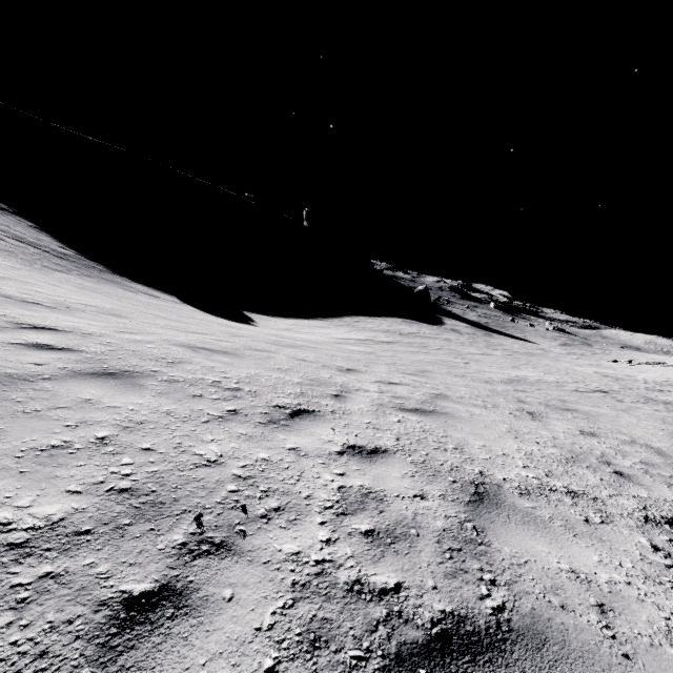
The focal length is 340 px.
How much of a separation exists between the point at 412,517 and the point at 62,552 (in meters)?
2.10

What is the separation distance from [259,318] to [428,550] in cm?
2707

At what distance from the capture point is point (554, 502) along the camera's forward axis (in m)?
3.35

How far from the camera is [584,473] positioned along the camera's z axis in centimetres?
438

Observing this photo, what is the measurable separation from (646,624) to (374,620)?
5.73 feet

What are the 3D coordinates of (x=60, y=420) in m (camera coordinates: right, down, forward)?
(-2.15, 0.65, 2.62)

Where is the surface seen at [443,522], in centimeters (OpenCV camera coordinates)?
(81, 141, 255)

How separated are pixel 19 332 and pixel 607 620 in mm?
6585

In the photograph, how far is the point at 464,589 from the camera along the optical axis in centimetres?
194

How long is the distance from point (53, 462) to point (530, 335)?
221 ft

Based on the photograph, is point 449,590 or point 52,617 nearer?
point 52,617

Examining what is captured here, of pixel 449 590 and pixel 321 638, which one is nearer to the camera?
pixel 321 638

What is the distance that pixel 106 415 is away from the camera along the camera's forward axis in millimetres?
2873

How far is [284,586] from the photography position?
1678mm

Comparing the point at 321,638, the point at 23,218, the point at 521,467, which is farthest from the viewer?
the point at 23,218

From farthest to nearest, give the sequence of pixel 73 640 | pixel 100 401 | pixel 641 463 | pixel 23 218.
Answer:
1. pixel 23 218
2. pixel 641 463
3. pixel 100 401
4. pixel 73 640

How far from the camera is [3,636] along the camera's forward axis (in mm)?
1190

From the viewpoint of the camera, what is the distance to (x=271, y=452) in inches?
117

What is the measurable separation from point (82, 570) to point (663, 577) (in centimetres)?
379

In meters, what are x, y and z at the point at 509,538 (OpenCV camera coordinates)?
(1.31, 1.53, 2.54)

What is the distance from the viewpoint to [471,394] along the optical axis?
824 cm

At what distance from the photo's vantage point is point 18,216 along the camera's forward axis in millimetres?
28922

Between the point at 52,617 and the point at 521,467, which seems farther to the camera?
the point at 521,467
